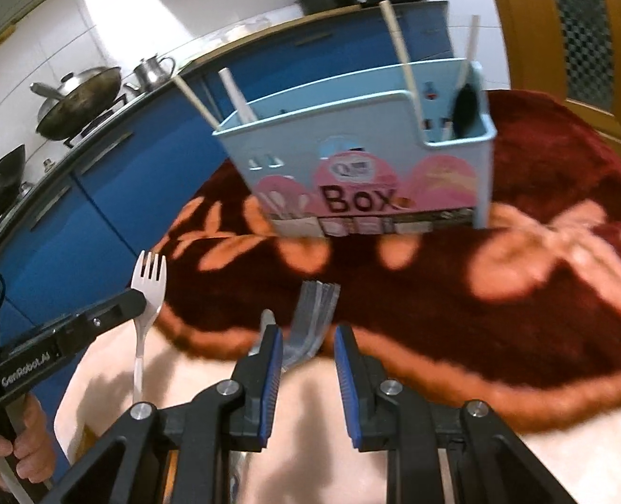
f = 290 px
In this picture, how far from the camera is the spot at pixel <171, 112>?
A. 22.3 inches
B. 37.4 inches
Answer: A
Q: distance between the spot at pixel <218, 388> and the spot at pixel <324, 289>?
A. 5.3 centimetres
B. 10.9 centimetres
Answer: B
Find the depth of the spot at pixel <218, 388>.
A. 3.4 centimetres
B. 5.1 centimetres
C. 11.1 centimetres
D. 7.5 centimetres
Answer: D
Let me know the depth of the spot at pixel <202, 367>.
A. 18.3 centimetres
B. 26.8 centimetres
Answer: A
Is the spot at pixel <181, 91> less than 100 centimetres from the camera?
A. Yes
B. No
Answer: A
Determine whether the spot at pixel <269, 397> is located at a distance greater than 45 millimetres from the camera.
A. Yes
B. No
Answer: A
